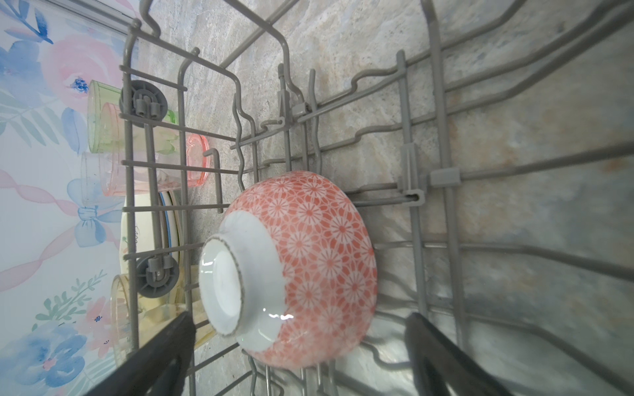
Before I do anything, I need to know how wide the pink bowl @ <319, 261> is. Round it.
4 inches
